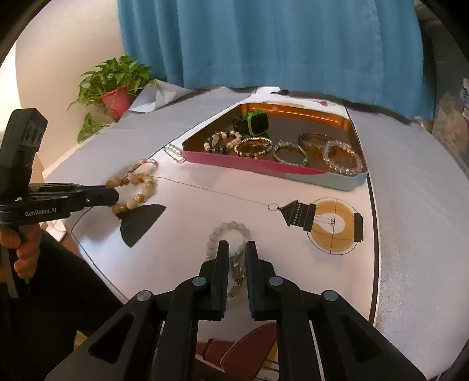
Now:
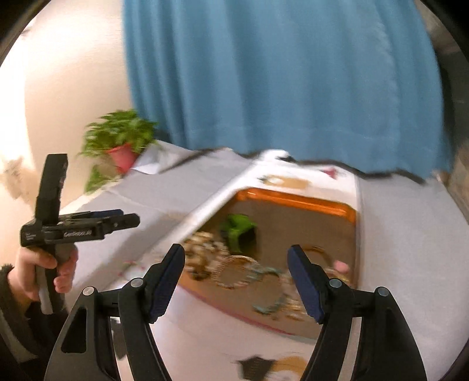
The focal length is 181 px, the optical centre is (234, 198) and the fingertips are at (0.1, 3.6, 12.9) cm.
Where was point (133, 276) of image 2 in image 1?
[146, 169]
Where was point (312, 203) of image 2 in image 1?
[310, 115]
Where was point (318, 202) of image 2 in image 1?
[315, 113]
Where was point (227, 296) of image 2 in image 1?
[251, 161]
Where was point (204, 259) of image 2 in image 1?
[222, 142]
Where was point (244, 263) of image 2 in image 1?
[261, 142]
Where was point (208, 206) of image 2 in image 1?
[213, 116]
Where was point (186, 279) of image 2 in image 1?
[206, 157]
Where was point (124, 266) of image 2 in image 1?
[134, 166]
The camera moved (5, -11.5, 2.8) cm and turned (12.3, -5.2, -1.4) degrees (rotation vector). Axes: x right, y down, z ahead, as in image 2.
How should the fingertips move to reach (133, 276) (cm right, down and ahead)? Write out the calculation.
Match in image 1: (146, 169)
Lens distortion: too large to triangulate
Depth by eye ~ 23.4 cm
Right of the camera ~ -16.0 cm
Down from the camera ~ 12.3 cm
From the fingertips = (right, down, depth) - fingertips = (-16.0, 12.3, 23.4) - (0.1, 3.6, 12.9) = (-16.1, 8.7, 10.5) cm
Between the fingers? no
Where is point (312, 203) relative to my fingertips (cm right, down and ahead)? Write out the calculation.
Match in image 1: (310, 115)
Lens distortion: too large to triangulate
Depth by eye ~ 32.9 cm
Right of the camera ~ 15.0 cm
Down from the camera ~ 1.1 cm
From the fingertips = (right, down, depth) - fingertips = (15.0, 1.1, 32.9) - (0.1, 3.6, 12.9) = (14.9, -2.5, 20.0) cm
Between the fingers? no
